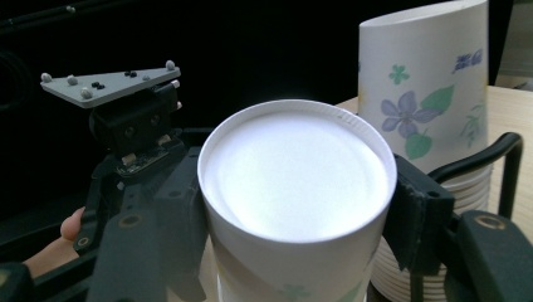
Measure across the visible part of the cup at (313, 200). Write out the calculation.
Actual size ≈ 4.9 cm
Opposite edges: (204, 200), (390, 200)
Size in pixels = 390 − 204 = 186 px
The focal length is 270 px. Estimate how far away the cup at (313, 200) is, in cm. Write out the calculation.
Depth = focal length × actual size / size in pixels = 270 × 4.9 / 186 = 7.1 cm
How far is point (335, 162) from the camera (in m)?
0.083
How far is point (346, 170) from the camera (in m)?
0.081
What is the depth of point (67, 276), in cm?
6.5
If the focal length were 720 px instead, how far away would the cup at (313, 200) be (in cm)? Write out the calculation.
Depth = focal length × actual size / size in pixels = 720 × 4.9 / 186 = 19.0 cm
